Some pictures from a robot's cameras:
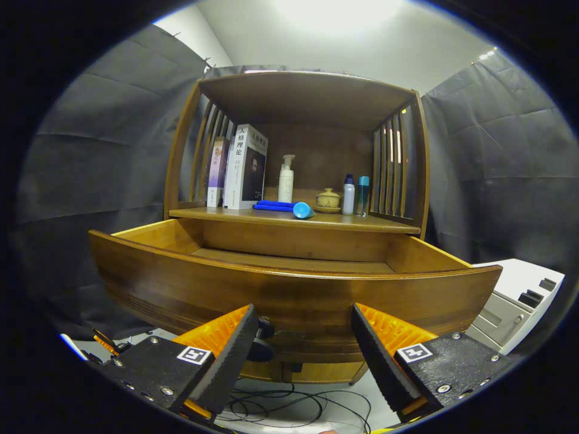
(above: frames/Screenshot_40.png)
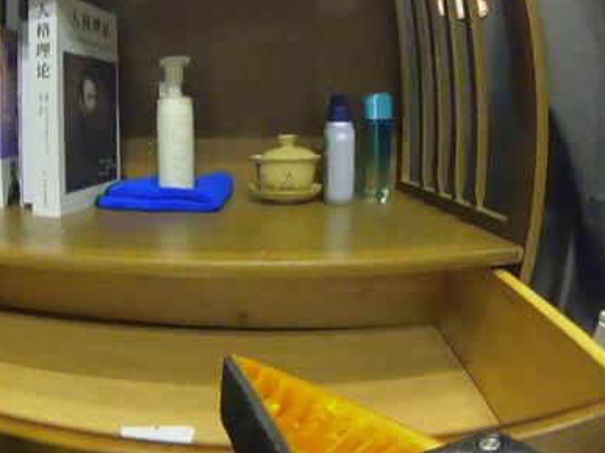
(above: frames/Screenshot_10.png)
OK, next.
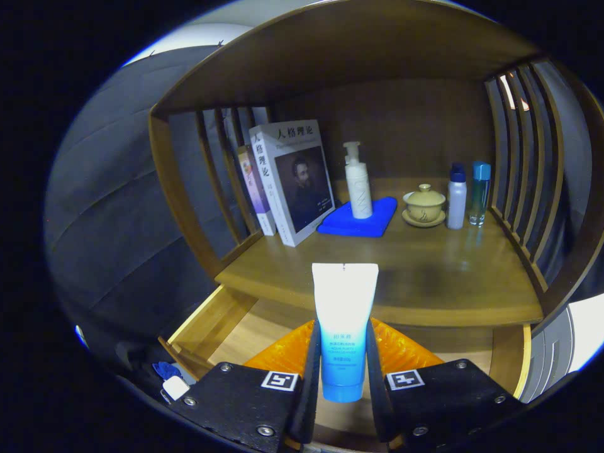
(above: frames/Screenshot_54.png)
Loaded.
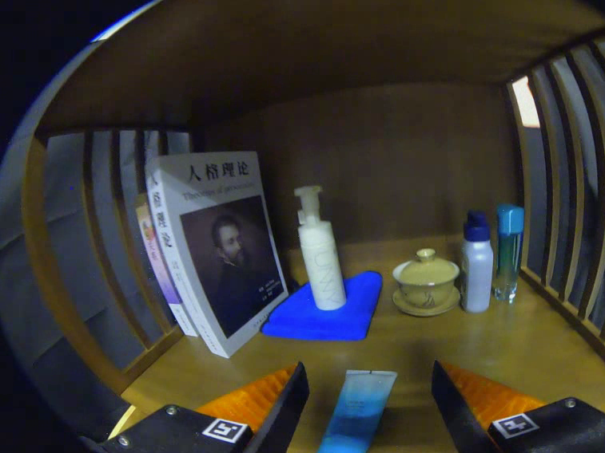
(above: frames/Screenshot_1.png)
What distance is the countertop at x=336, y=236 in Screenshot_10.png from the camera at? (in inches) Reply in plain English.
About 18.0 inches.
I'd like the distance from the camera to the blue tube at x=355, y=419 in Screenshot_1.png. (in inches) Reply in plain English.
Somewhere near 5.5 inches.
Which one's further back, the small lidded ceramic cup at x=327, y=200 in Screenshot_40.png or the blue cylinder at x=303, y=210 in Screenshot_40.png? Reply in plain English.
the small lidded ceramic cup
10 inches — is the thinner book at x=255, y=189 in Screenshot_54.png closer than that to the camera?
No.
